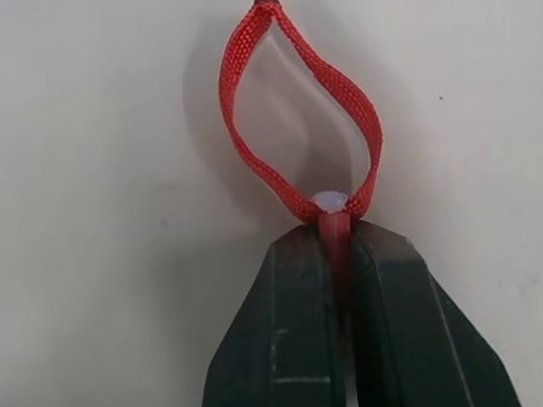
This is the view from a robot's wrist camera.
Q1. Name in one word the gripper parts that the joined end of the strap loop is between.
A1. Fingers

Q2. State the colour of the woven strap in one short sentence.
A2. The woven strap is red.

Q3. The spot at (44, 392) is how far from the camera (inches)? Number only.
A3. 3.8

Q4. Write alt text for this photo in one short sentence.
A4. A close-up of a looped woven strap held in a gripper above a plain surface.

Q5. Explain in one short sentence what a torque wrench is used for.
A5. A torque wrench is used to tighten a nut or bolt to a set amount of torque.

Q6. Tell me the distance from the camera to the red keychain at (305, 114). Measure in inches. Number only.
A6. 4.3

